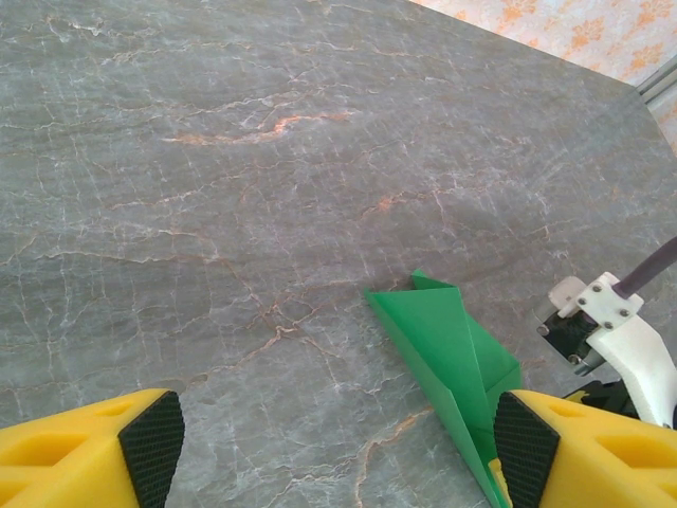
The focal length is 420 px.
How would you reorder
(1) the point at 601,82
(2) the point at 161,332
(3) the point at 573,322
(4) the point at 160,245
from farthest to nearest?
(1) the point at 601,82 → (4) the point at 160,245 → (2) the point at 161,332 → (3) the point at 573,322

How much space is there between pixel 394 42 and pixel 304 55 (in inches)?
5.36

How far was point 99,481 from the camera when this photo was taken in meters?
0.06

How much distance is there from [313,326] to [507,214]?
253mm

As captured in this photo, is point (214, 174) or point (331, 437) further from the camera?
point (214, 174)

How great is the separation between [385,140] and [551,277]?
0.697ft

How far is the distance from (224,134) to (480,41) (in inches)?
17.04

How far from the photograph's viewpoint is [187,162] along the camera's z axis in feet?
1.02

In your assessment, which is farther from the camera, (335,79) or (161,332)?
(335,79)

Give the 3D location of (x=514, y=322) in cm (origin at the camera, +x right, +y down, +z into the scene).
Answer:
(15.9, 5.9, 36.3)

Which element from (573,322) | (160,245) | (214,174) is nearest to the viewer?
(573,322)

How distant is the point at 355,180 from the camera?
367 mm

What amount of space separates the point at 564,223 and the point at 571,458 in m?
0.45

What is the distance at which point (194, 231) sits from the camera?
0.29 m

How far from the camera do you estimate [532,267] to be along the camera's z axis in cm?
40.5

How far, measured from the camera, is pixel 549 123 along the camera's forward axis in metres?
0.55

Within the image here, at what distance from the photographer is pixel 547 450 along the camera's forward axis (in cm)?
7.3

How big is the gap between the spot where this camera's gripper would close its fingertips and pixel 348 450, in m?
0.19

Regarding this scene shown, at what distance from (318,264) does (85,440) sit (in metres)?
0.25

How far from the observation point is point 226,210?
30.5cm

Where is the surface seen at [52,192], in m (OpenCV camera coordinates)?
(-0.179, -0.040, 0.263)

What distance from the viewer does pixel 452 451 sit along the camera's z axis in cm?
28.6

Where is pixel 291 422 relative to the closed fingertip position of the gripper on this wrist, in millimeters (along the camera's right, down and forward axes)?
(-27, 68, 162)

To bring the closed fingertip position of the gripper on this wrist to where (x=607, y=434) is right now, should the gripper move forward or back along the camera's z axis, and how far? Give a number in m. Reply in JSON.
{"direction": "back", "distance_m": 0.023}

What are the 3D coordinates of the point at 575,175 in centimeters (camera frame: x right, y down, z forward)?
(30.2, -9.9, 51.4)

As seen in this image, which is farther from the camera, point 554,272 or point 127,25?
point 554,272

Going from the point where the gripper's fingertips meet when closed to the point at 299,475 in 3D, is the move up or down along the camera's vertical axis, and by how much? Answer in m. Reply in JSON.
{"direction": "down", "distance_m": 0.095}
